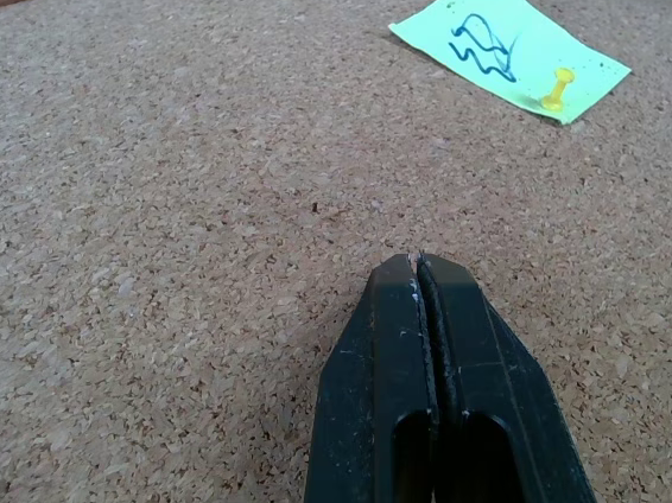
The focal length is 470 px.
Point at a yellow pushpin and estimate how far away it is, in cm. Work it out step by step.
Position in the image: (559, 89)
Opposite edges: (550, 109), (566, 68)
Size in the image = √((566 − 550)² + (109 − 68)²) = 44 px
Actual size ≈ 1.4 cm
Distance = focal length × actual size ÷ size in the image = 470 × 1.4 ÷ 44 = 15.0 cm
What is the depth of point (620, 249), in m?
0.121
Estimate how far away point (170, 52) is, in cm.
16.2
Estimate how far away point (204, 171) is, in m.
0.127
